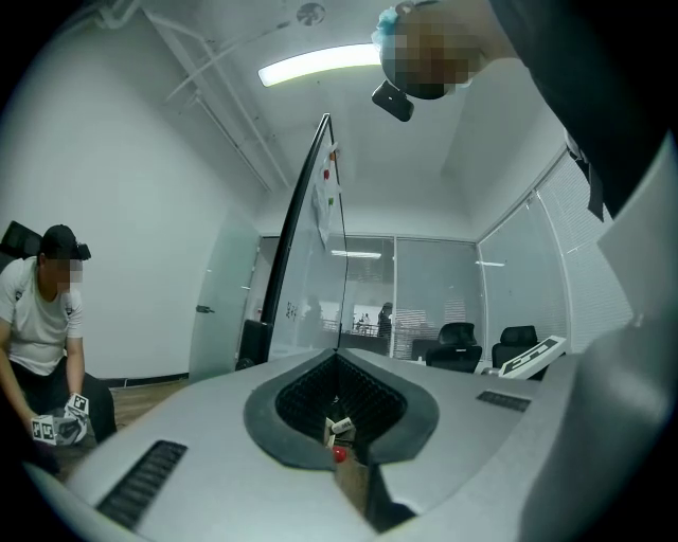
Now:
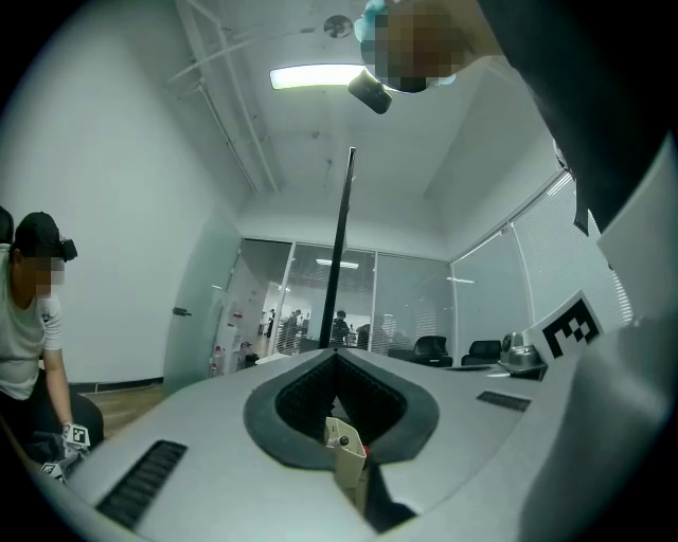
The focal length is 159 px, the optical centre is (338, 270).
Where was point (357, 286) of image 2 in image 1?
[376, 276]
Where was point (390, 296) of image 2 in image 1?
[413, 284]
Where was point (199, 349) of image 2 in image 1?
[225, 345]
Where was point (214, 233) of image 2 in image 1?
[232, 234]
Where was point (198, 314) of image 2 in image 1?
[221, 312]
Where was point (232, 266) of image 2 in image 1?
[253, 264]
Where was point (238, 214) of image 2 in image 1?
[255, 214]
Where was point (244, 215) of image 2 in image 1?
[260, 215]
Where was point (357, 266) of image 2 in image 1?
[379, 255]
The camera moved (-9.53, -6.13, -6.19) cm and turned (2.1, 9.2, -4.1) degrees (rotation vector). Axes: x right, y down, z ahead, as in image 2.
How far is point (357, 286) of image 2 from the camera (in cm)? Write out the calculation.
Same point in image 1: (376, 276)
Lens distortion: small
With the camera's turn undone = (376, 276) rotated by (-2.1, -9.2, 4.1) degrees = (349, 283)
Parallax in x = 349 - 357 = -8 px, too small to triangulate
Estimated depth ~ 217.8 cm
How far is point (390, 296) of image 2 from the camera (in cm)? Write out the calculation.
Same point in image 1: (413, 284)
Lens distortion: small
With the camera's turn undone = (413, 284) rotated by (-2.1, -9.2, 4.1) degrees = (383, 293)
Parallax in x = 383 - 390 = -7 px, too small to triangulate
Estimated depth ~ 211.7 cm
